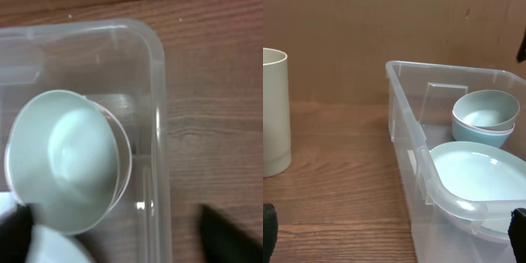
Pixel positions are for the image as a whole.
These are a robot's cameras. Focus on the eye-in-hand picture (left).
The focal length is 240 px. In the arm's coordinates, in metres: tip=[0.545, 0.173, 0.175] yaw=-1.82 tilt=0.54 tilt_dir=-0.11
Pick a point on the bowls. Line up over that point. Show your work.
Bowls: at (67, 156)
Spot straight below the gripper: (123, 184)
Gap right in the picture ≈ -0.061 m
Gap up in the picture ≈ 0.023 m
Picture right, in the arm's axes = (cos(yaw), sin(yaw)) = (cos(-1.82), sin(-1.82)) = (-0.247, -0.969)
Picture up, in the arm's axes = (-sin(yaw), cos(yaw)) = (0.969, -0.247)
Move = gap right × picture right + gap up × picture up = -0.061 × (-0.247, -0.969) + 0.023 × (0.969, -0.247) = (0.037, 0.053) m
New position = tip + move = (0.545, 0.173) + (0.037, 0.053) = (0.582, 0.226) m
Distance to move = √(0.037² + 0.053²) = 0.065 m
Lined up before moving (within 0.02 m)? 0.065 ≥ 0.02, so no
